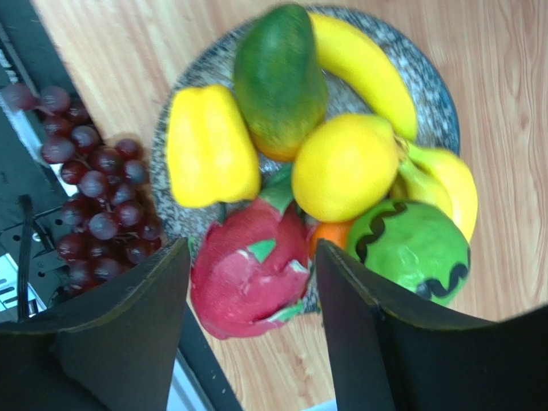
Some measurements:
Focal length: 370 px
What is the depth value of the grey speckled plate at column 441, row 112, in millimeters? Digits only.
323
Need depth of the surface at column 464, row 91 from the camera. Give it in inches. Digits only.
13.3
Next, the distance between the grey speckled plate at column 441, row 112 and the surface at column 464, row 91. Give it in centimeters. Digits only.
3.9
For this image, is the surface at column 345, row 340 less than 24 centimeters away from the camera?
yes
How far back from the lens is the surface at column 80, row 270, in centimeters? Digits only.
32.9
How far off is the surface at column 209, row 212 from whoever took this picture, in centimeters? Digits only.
33.0
